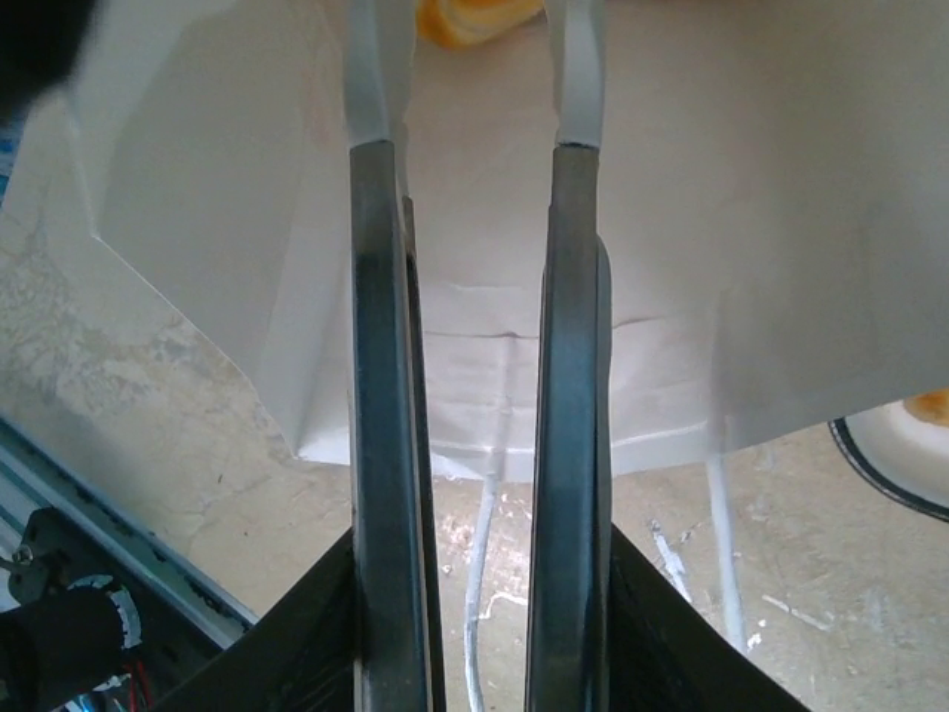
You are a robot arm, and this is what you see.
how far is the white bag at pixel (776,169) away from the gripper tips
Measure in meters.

0.225 m.

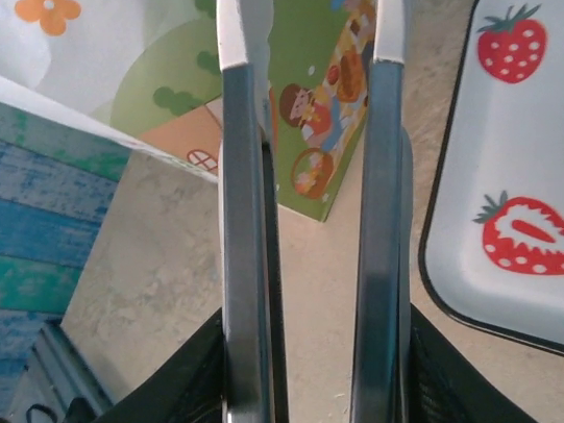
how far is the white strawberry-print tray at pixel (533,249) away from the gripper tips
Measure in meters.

0.190 m.

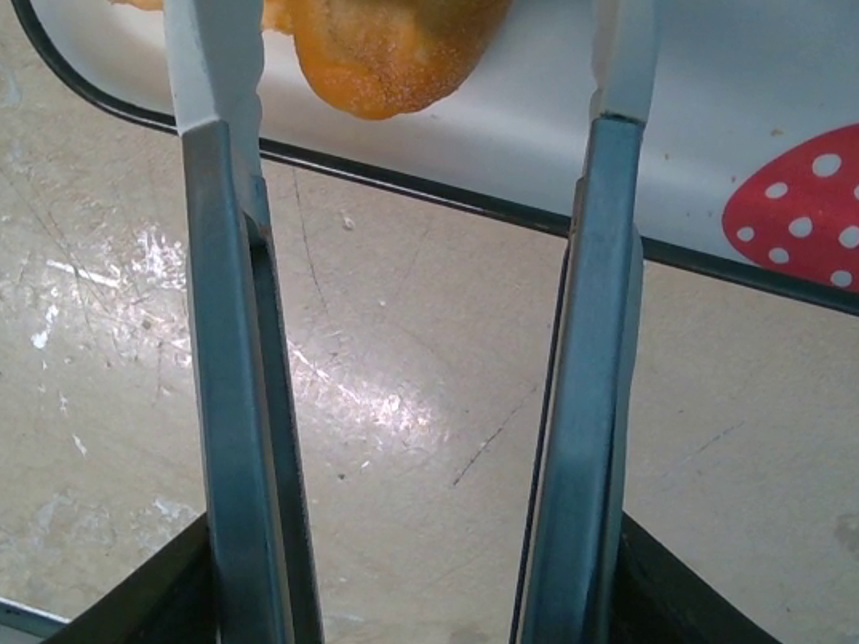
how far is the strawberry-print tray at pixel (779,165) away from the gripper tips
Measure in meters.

0.172 m.

